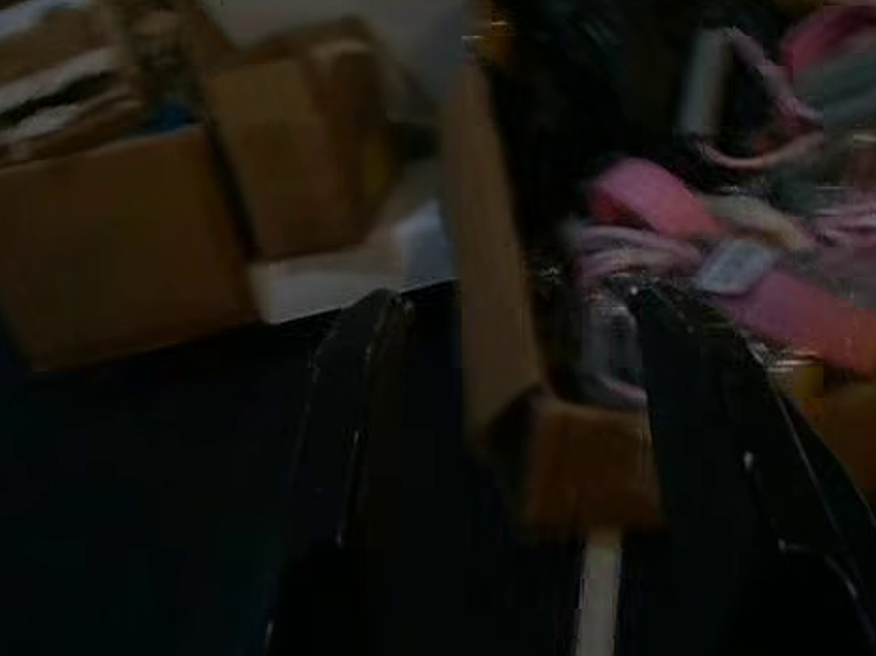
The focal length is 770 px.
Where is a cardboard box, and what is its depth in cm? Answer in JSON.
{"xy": [296, 104], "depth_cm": 74.7}
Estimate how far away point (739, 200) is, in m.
0.599
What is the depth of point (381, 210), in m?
0.863
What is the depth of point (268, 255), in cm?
82.7
